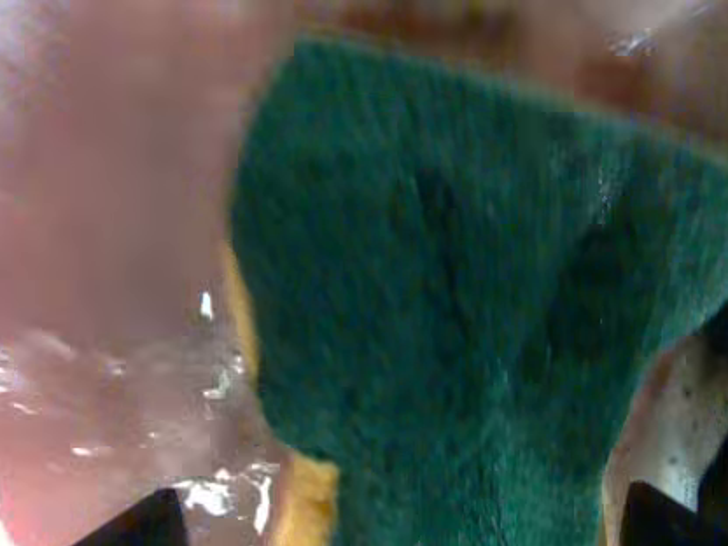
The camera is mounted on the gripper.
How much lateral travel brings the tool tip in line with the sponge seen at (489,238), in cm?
right: 1.2 centimeters
